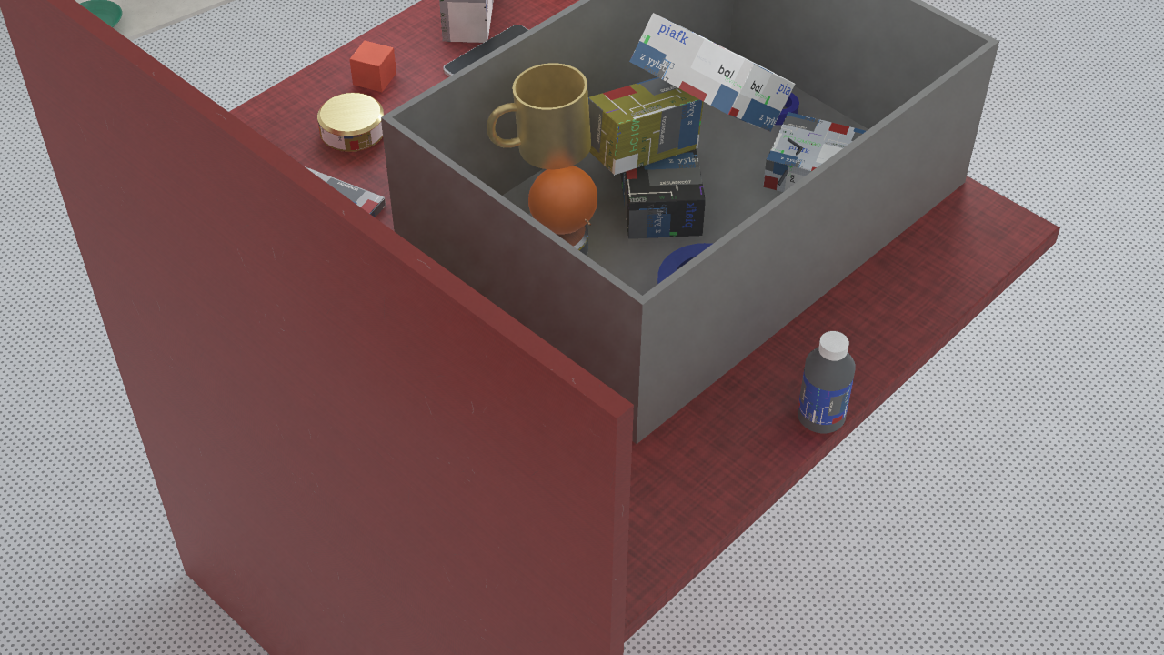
> Depth estimate for the cube at [373, 65], please. (Unit: feet) Just the number.
6.8
> Depth estimate for the mug at [551, 126], please. (Unit: feet) Just the number.
5.8
> Depth estimate for the spot at [515, 25], please. (Unit: feet) Just the number.
7.2
> Depth estimate for the spot at [912, 373], please. (Unit: feet) Just the number.
5.9
> Depth estimate for the spot at [510, 128], please. (Unit: feet) Just the number.
6.2
